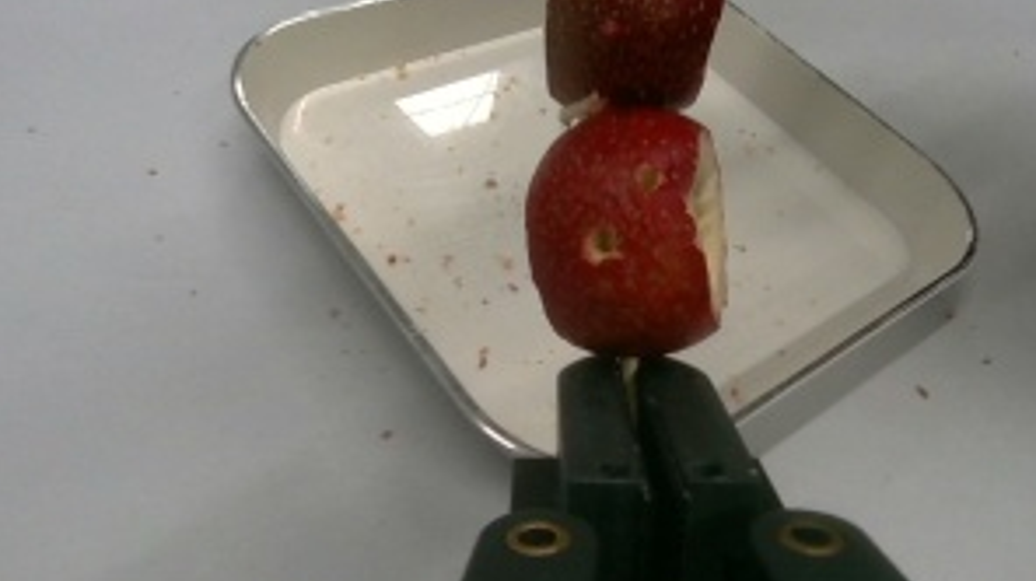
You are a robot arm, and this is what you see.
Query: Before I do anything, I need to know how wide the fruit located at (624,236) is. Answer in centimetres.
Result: 2.3
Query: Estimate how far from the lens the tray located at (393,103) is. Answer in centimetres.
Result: 20.6
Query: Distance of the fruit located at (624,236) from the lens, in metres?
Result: 0.087
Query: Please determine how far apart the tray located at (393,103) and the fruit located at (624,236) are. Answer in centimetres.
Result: 14.2
